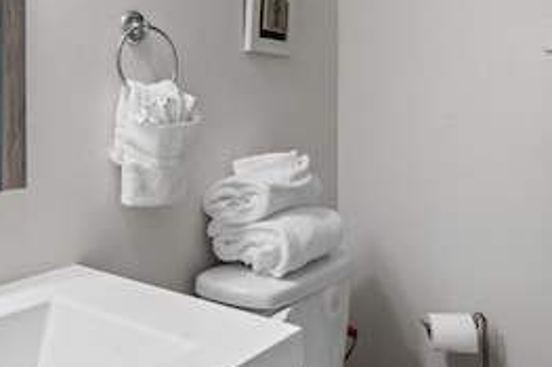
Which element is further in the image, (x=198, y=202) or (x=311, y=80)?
(x=311, y=80)

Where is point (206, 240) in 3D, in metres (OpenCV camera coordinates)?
(-0.18, 0.13, 1.49)

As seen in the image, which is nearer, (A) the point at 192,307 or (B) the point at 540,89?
(A) the point at 192,307

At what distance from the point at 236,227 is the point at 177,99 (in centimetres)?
38

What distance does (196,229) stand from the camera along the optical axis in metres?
1.46

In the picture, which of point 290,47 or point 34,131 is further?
point 290,47

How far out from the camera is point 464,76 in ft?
5.96

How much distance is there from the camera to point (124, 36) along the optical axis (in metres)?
1.18

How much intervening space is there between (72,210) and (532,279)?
1.30 m

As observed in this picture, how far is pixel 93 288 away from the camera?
1.03 meters

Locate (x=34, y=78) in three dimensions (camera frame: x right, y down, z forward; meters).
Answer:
(-0.45, -0.19, 1.02)

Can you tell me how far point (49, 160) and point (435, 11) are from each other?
129 cm

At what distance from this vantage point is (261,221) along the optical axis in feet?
4.63

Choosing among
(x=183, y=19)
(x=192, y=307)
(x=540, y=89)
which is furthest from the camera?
(x=540, y=89)

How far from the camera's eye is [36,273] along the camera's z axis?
1.08 meters

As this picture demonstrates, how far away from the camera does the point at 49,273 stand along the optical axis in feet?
3.58

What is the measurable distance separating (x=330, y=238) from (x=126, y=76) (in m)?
0.63

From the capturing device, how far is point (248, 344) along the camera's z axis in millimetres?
836

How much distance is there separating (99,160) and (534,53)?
1.24m

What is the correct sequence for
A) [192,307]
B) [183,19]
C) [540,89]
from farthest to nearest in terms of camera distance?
[540,89] → [183,19] → [192,307]

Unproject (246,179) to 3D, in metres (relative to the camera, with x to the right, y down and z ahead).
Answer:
(-0.08, -0.02, 1.44)

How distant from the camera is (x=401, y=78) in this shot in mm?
1909

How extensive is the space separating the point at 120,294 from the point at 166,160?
292mm
